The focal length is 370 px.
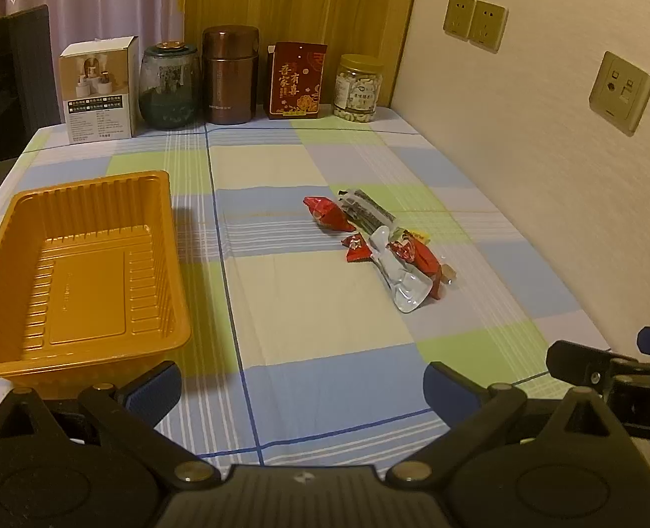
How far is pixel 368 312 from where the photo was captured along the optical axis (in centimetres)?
38.8

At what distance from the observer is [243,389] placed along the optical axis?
302 mm

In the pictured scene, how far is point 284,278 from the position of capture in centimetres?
40.6

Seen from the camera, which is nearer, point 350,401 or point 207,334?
point 350,401

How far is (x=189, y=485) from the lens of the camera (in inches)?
2.12

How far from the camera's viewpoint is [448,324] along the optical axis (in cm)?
39.0

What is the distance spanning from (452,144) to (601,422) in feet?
2.355

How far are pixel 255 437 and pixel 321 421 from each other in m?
0.056

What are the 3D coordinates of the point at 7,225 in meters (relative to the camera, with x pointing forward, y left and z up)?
(0.300, 0.351, 0.046)

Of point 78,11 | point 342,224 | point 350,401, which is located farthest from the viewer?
point 78,11

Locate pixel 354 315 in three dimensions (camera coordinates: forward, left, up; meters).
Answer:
(0.382, -0.031, -0.053)

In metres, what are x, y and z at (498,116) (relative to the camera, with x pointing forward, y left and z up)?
(0.565, -0.307, 0.257)

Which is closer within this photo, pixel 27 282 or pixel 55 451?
pixel 55 451

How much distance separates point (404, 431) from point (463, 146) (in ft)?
1.861

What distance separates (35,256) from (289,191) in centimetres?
36.3

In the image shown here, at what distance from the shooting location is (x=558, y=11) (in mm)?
379

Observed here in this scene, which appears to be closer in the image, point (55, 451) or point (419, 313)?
point (55, 451)

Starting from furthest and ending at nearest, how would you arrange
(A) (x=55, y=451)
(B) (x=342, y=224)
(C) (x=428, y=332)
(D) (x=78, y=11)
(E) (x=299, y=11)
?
(D) (x=78, y=11) → (E) (x=299, y=11) → (B) (x=342, y=224) → (C) (x=428, y=332) → (A) (x=55, y=451)

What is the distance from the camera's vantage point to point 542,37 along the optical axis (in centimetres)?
42.5

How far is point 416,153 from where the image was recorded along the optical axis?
2.322 ft

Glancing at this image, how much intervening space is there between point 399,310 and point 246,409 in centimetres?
19.5

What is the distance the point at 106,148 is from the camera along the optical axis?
567 millimetres

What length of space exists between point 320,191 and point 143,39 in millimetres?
1264
